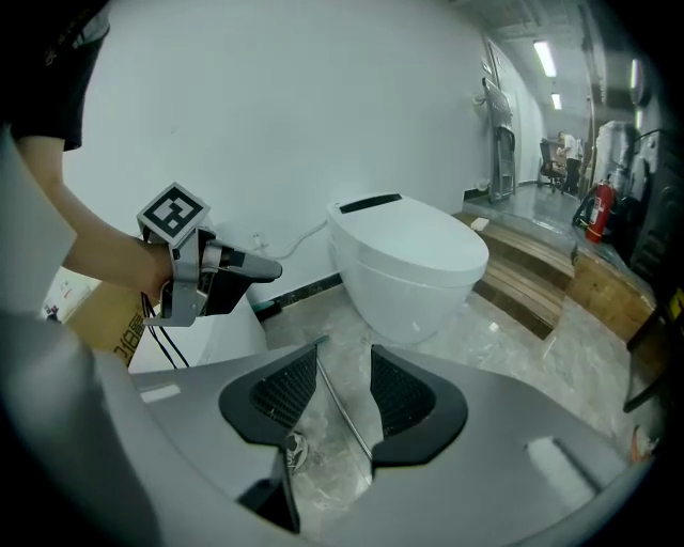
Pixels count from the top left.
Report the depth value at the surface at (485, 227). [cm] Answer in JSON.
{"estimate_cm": 91.6}
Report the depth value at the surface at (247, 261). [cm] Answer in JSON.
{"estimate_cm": 18.6}
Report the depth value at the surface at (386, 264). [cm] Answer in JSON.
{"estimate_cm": 39.0}
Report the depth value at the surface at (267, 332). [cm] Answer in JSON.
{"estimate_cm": 77.9}
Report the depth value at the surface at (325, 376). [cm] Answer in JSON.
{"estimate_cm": 55.6}
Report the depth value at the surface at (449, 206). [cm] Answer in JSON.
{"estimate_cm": 115.0}
